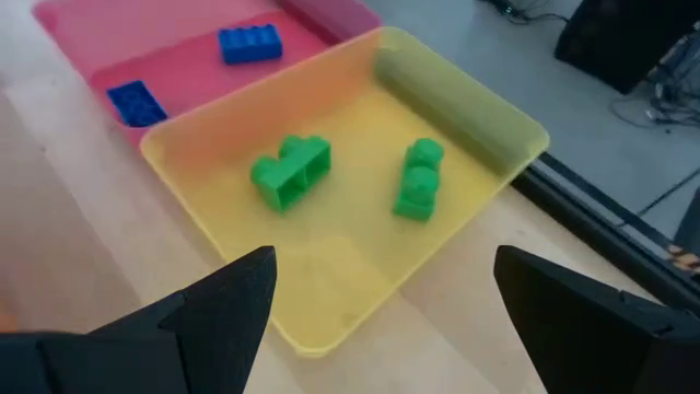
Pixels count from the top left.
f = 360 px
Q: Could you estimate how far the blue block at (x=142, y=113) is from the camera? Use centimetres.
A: 29 centimetres.
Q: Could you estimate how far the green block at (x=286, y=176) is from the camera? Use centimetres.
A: 26 centimetres.
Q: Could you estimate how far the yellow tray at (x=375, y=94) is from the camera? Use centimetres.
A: 37 centimetres.
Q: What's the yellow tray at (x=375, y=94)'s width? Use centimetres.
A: 25 centimetres.
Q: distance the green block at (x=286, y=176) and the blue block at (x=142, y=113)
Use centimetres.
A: 14 centimetres.
